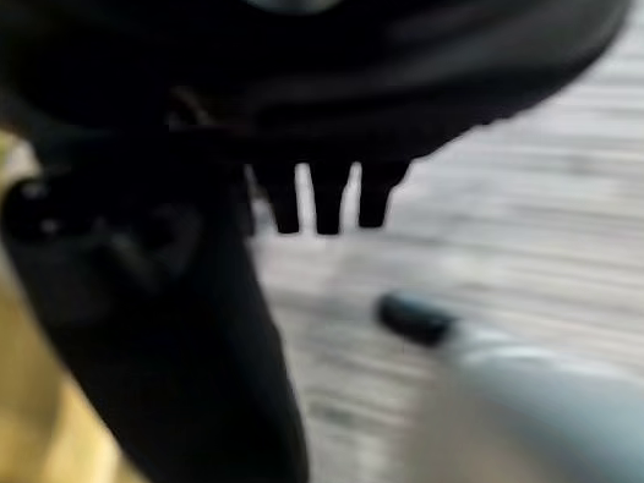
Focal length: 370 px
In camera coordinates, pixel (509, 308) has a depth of 54.3 cm.
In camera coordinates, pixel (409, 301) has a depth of 58.5 cm.
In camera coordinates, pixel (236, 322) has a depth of 7.0 cm.
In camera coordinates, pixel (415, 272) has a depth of 59.0 cm.
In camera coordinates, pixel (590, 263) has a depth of 52.7 cm.
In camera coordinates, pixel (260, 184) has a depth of 11.3 cm.
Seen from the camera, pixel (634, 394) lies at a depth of 17.1 cm.
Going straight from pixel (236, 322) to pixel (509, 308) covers 56.3 cm.
